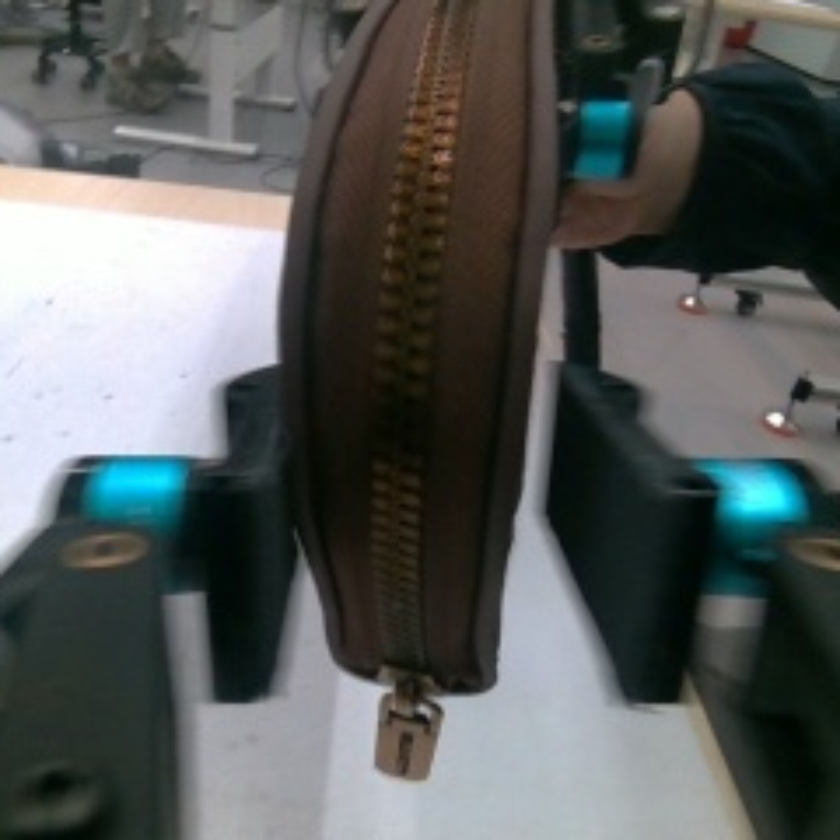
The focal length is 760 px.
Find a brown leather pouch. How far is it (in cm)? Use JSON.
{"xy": [425, 197], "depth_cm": 8.0}
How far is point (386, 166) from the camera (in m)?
0.082
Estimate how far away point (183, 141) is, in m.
2.588
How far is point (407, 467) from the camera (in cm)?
8.6
